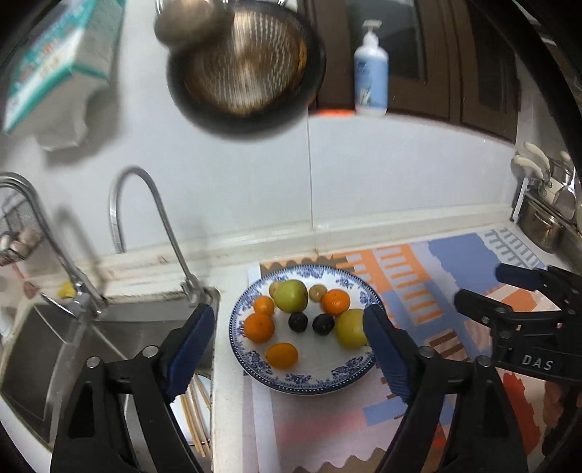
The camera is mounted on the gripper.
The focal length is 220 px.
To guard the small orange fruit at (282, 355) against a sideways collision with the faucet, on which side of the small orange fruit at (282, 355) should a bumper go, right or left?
left
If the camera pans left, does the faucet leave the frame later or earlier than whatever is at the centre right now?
later
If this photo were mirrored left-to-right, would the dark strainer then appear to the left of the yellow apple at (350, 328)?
no
